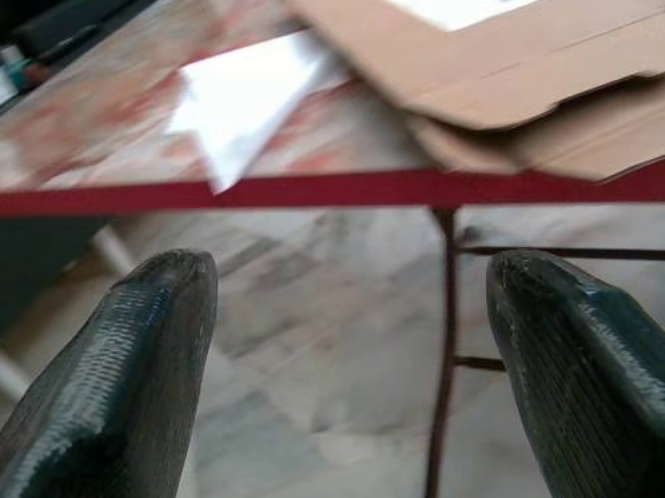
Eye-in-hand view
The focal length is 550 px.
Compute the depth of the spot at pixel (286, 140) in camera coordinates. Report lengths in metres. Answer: Approximately 0.233 metres.
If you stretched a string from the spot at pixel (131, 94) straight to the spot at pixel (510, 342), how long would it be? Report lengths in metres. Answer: approx 0.341 metres
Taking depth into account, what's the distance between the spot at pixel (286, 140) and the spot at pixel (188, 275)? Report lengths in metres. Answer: Just about 0.158 metres.
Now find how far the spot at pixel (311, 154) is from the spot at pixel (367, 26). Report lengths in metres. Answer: Roughly 0.089 metres in a straight line.
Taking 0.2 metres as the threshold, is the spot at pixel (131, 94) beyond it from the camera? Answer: yes
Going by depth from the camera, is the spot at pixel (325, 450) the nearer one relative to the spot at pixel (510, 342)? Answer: no
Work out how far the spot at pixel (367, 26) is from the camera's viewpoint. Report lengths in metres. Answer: I'd say 0.265 metres.
